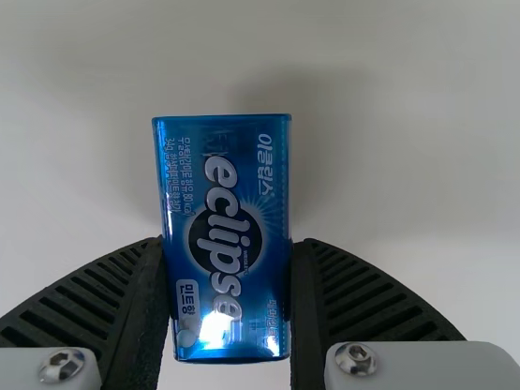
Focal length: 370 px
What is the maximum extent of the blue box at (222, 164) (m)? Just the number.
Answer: 0.071
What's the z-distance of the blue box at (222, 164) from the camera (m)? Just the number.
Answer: 0.098
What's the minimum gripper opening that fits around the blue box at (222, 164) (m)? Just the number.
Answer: 0.035
